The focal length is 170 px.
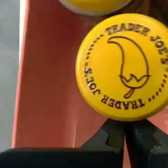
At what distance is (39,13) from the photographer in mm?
140

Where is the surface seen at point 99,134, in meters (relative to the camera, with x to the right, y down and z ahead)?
(0.007, 0.021, 0.068)

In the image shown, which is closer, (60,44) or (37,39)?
(37,39)

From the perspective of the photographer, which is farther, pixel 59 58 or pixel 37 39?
pixel 59 58

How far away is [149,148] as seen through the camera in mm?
57

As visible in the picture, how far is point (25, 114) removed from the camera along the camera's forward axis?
14.1 cm

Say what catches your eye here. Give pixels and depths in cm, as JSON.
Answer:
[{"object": "upright yellow-capped jar", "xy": [129, 65], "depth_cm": 6.6}]

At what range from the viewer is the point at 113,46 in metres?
0.068

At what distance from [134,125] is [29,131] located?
100 millimetres

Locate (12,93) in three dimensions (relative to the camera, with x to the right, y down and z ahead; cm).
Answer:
(-53.2, 7.2, 134.7)

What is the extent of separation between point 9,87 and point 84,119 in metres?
1.301

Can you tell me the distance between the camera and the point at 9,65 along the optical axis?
136.4 centimetres

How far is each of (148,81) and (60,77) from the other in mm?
118

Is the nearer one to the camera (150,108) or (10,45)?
(150,108)

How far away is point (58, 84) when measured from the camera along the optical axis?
170 mm

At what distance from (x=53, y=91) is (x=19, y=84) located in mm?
38

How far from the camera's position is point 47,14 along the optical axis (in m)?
0.146

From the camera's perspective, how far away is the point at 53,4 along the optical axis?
148 mm
